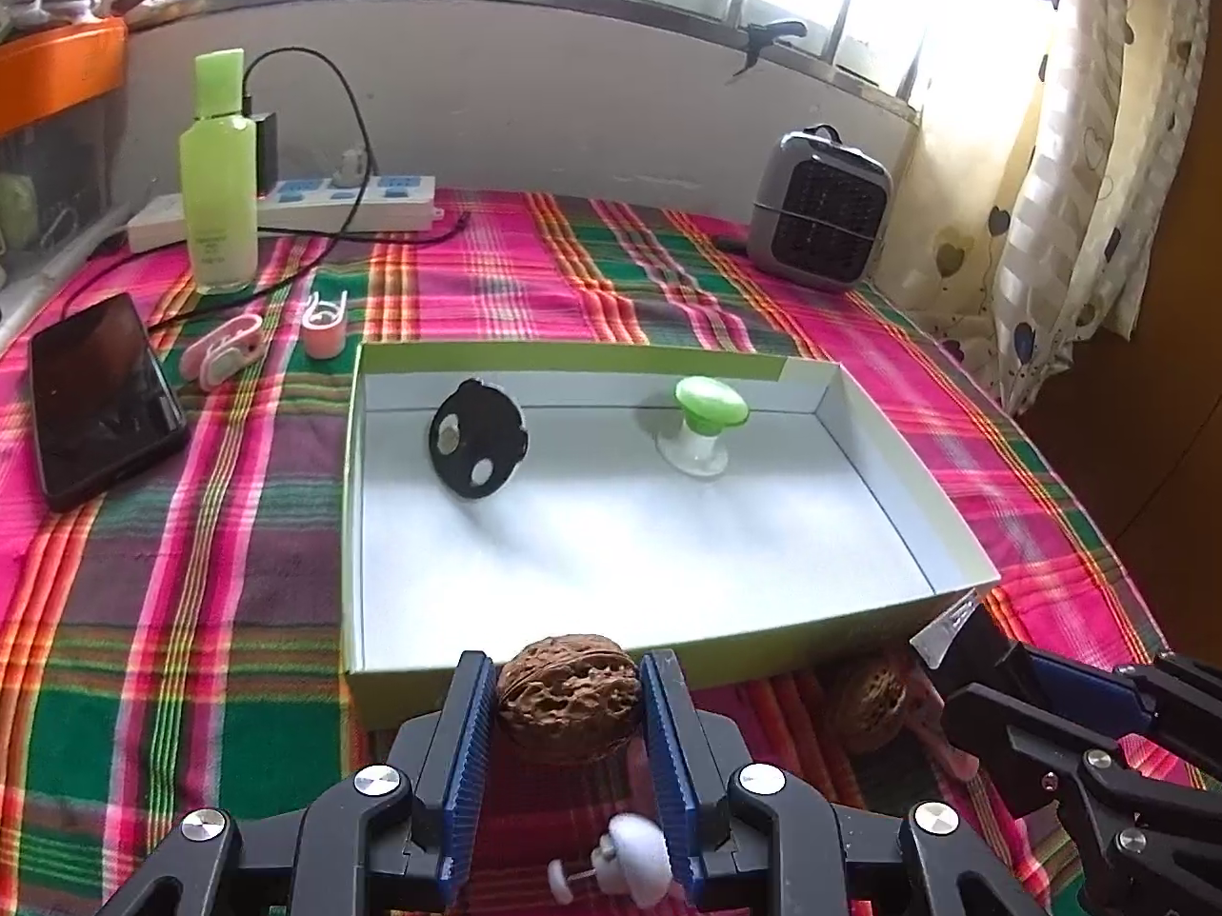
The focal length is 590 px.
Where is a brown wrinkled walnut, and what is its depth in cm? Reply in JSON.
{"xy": [569, 698], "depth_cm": 10.5}
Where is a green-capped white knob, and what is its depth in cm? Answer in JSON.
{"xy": [705, 425], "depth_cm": 23.3}
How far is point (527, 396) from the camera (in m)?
0.253
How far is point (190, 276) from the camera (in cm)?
31.1
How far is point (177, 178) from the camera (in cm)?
43.2
